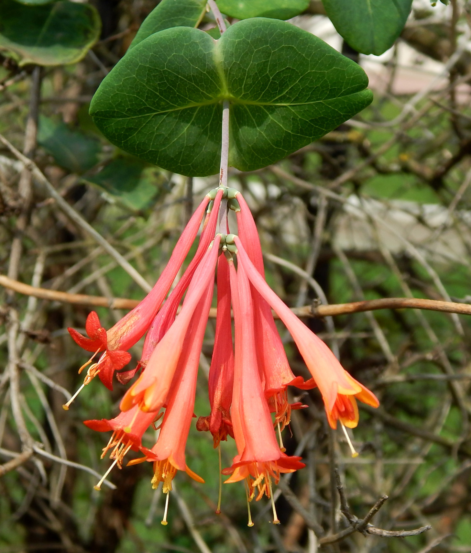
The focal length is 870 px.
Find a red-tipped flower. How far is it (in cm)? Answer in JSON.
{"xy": [315, 356], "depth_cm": 17.8}
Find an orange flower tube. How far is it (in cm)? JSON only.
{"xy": [251, 404], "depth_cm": 17.9}
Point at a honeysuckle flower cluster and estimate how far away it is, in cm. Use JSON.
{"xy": [232, 361], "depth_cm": 19.5}
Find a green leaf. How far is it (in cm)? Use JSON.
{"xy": [238, 73], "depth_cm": 19.2}
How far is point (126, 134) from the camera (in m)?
0.200
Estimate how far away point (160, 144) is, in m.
0.204
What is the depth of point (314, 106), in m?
0.195
